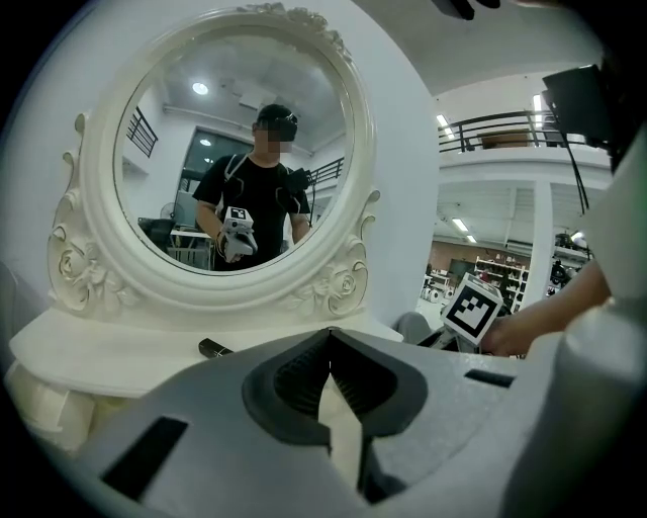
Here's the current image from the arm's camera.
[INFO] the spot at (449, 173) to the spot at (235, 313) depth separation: 183 cm.
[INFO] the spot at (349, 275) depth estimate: 32 cm.
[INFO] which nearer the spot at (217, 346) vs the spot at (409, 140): The spot at (217, 346).
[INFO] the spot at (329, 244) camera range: 28 cm.
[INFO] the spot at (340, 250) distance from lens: 31 cm.
